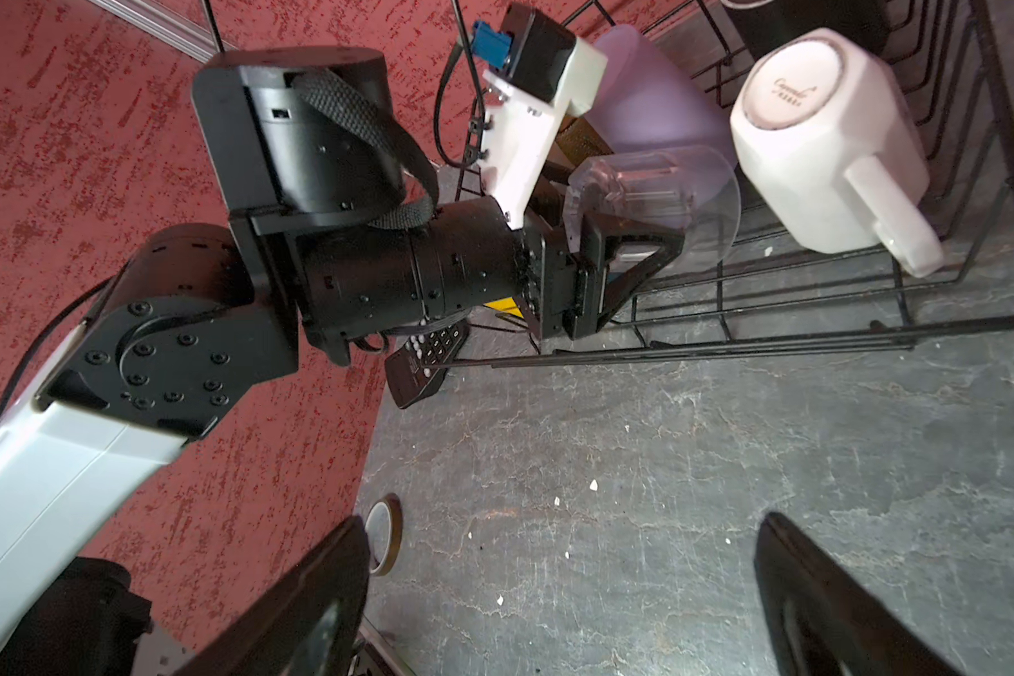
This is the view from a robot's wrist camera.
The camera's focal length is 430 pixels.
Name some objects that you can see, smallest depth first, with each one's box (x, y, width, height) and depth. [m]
- white ceramic mug: [731, 28, 213, 249]; 0.202 m
- purple plastic cup: [585, 24, 153, 143]; 0.295 m

